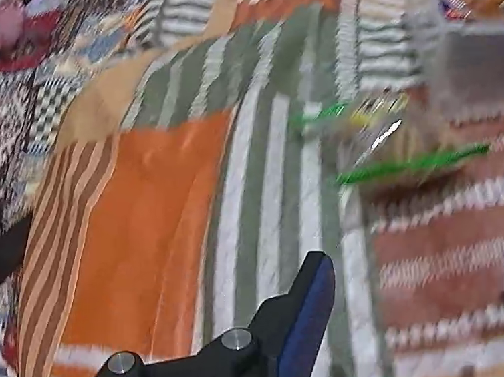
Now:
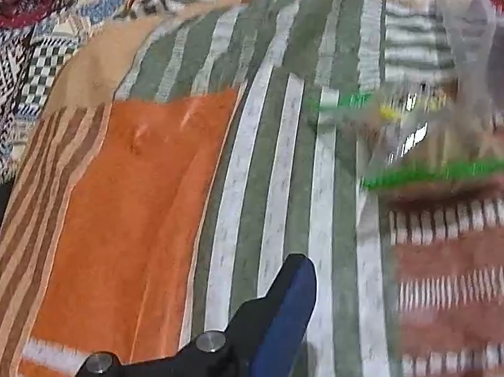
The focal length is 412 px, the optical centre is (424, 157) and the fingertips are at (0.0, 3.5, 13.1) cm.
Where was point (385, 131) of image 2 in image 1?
[357, 135]
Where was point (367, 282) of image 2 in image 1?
[352, 267]
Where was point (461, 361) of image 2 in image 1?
[438, 330]
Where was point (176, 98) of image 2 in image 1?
[176, 124]
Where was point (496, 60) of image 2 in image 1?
[452, 62]
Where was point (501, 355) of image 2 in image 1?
[474, 322]
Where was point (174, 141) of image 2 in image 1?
[177, 162]
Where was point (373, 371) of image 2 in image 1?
[361, 344]
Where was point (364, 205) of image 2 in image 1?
[347, 202]
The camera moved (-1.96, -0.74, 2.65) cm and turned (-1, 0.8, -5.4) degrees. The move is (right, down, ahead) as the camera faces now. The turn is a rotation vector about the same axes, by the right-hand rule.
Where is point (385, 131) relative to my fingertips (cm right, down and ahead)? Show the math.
Same point in image 1: (357, 135)
Lens distortion: small
Without the rotation = (357, 135) rotated by (1, -0.8, 5.4) degrees = (354, 121)
Disparity in x = 354 - 385 = -31 px
Pixels from centre = 354 - 424 = -70 px
Depth = (focal length * move right - pixels from centre * move ahead) / disparity = (412 * (-1.96) - (-70) * 2.65) / (-31) = (-807.52 - (-185.5)) / (-31) = -622.02 / (-31) = 20.1 cm
Right of the camera = (x - centre x) * depth / focal length = (385 - 424) * 20.1 / 412 = -1.9 cm
Down from the camera = (y - centre y) * depth / focal length = (131 - 157) * 20.1 / 412 = -1.3 cm
From the fingertips = (right, down, depth) - fingertips = (-1.9, -1.3, 20.1) - (0.0, 3.5, 13.1) = (-1.9, -4.8, 7.0) cm
Would the fingertips close on that exact spot? no
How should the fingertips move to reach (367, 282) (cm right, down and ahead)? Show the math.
Same point in image 1: (352, 267)
Lens distortion: small
Without the rotation = (352, 267) rotated by (1, -0.8, 5.4) degrees = (337, 252)
Disparity in x = 337 - 367 = -30 px
Pixels from centre = 337 - 424 = -87 px
Depth = (focal length * move right - pixels from centre * move ahead) / disparity = (412 * (-1.96) - (-87) * 2.65) / (-30) = (-807.52 - (-230.55)) / (-30) = -576.97 / (-30) = 19.2 cm
Right of the camera ~ -2.8 cm
Down from the camera ~ 6.1 cm
From the fingertips = (right, down, depth) - fingertips = (-2.8, 6.1, 19.2) - (0.0, 3.5, 13.1) = (-2.8, 2.6, 6.1) cm
Would the fingertips close on that exact spot? no
